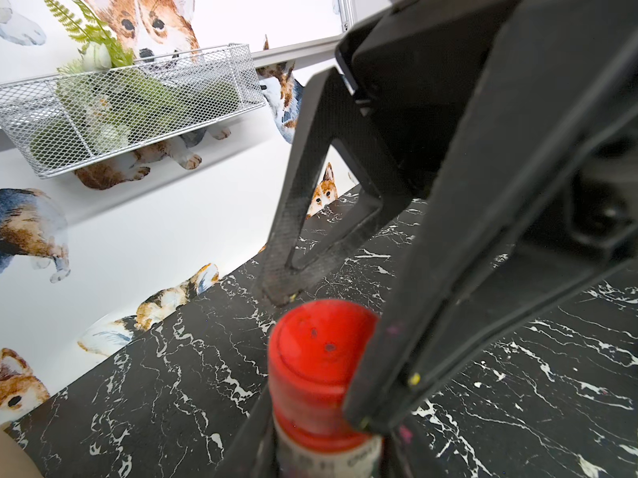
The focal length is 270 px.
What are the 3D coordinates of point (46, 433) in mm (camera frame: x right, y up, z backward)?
(-428, -288, -451)

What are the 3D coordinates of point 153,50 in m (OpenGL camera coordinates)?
(-0.333, 0.358, -0.551)

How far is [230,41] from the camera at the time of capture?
24.92 inches

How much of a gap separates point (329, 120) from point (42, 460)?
0.62 meters

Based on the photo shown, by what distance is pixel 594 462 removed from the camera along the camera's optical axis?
0.801 ft

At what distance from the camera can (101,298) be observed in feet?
1.88

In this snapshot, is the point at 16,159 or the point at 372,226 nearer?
the point at 372,226

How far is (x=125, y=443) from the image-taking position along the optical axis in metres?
0.40

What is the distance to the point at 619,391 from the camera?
279 mm

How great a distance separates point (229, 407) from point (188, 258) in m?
0.38

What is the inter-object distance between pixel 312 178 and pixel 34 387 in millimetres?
741

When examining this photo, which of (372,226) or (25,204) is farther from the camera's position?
(25,204)

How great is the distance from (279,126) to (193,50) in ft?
0.81

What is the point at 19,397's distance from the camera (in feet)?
1.71

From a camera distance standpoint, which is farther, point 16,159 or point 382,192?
point 16,159

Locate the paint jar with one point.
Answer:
[331,449]

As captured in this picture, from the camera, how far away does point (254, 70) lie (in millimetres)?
591

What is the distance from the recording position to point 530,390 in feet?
1.00
